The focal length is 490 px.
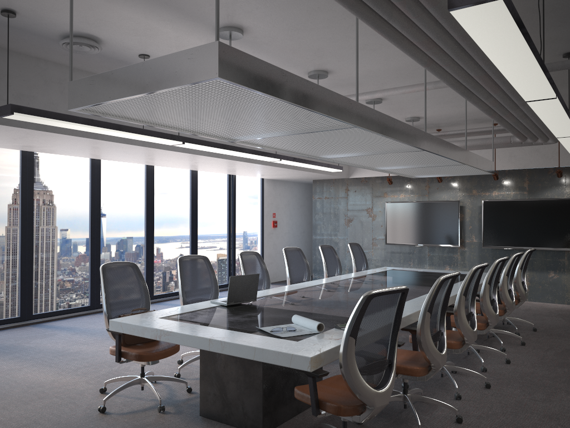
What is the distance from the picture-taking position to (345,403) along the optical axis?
294cm

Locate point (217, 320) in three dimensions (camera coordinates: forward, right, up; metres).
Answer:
(3.96, -0.54, -0.85)

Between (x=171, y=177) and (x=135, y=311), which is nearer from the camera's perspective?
(x=135, y=311)

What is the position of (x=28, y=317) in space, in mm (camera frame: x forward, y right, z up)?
(7340, -3812, -1544)

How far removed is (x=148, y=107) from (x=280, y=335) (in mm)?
1806

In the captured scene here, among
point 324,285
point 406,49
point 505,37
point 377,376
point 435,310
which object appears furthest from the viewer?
point 324,285

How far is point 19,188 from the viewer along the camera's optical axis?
23.8ft

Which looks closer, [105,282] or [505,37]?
[505,37]

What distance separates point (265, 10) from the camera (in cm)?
424

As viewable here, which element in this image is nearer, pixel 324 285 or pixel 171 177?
pixel 324 285

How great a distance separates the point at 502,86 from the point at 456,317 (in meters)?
2.18

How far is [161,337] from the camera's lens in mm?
3607

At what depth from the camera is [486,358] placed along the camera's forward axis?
5561 mm

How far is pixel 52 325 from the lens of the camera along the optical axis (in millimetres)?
7273

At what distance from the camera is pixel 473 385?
4.64 metres

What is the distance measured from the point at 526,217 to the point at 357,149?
5.57 metres

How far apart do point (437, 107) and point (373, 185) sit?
3.59 m

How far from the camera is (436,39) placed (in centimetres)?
341

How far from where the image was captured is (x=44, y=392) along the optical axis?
4.45m

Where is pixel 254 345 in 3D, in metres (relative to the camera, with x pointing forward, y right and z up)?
(3.16, -0.19, -0.84)

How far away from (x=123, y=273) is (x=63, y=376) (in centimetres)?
135

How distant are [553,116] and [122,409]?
4399mm

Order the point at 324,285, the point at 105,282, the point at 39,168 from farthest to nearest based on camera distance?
the point at 39,168
the point at 324,285
the point at 105,282
